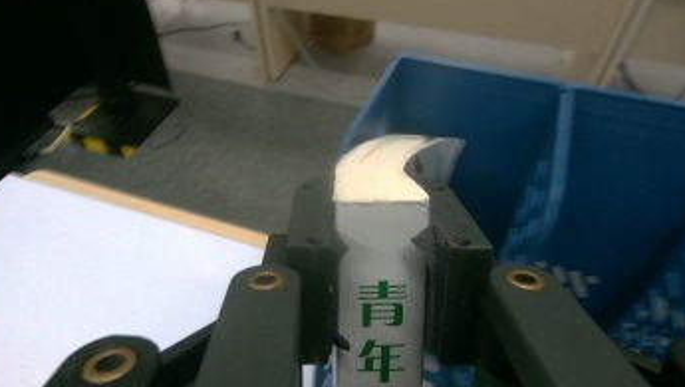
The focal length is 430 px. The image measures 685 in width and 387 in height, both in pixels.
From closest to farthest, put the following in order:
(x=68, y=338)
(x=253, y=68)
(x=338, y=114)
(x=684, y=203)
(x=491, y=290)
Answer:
(x=491, y=290)
(x=684, y=203)
(x=68, y=338)
(x=338, y=114)
(x=253, y=68)

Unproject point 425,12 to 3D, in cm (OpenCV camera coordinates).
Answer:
(26.9, -58.5, 138.5)

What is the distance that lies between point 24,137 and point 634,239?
1.711 metres

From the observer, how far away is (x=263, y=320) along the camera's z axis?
6.1 cm

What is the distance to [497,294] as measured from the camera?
0.069 m

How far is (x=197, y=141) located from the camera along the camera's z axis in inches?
60.35

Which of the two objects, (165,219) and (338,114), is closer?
(165,219)

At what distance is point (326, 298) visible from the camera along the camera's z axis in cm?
7.8

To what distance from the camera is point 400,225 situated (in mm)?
86

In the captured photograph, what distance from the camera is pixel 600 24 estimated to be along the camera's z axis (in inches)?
49.12

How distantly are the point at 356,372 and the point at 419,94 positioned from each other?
0.173 metres

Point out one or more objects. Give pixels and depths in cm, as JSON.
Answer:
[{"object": "magazine", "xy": [386, 340], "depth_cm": 8.9}]

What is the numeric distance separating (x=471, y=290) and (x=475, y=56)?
197.7 cm

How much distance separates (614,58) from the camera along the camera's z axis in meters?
1.291

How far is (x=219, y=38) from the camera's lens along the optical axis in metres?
2.016

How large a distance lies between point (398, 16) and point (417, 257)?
148.0 cm

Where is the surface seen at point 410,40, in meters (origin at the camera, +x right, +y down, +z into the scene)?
(0.309, -0.703, 1.972)

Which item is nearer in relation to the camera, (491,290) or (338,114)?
(491,290)
